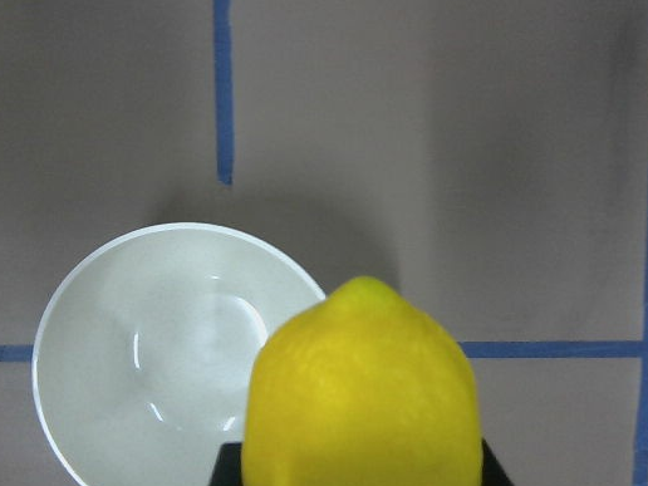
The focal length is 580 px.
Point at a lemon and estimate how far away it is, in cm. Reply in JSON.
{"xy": [362, 455], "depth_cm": 11.8}
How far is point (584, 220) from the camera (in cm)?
32.9
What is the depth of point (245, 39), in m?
0.318
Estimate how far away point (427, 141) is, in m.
0.324
